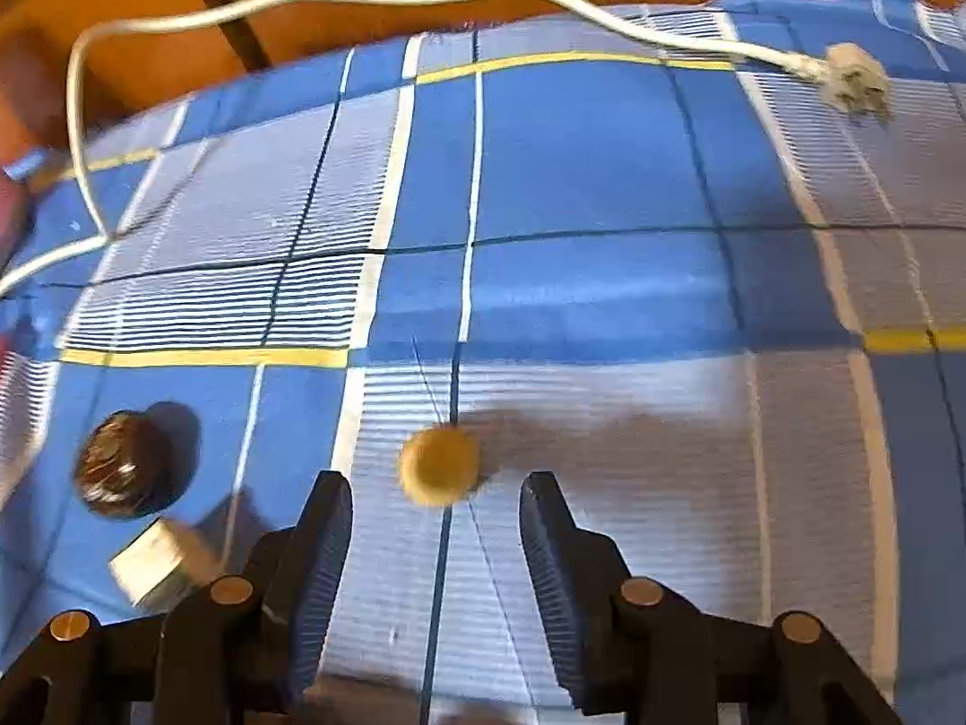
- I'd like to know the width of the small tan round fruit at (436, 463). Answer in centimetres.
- 2.5 cm.
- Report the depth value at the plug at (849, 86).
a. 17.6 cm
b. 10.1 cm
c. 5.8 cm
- a.
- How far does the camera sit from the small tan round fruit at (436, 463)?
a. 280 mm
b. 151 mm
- b.
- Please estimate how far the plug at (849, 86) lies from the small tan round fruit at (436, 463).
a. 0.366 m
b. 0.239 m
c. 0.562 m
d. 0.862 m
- b.
